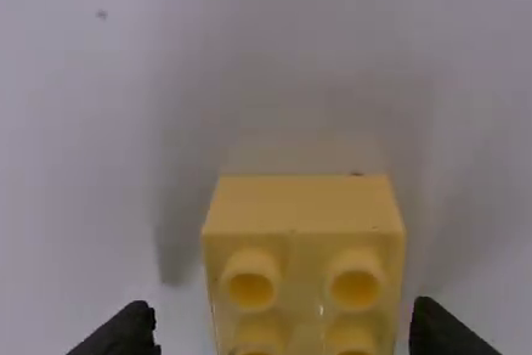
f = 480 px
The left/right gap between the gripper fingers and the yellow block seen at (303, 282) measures 0.3 cm right.
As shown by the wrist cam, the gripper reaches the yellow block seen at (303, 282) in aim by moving up.
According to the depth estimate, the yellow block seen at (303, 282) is 7.5 cm from the camera.
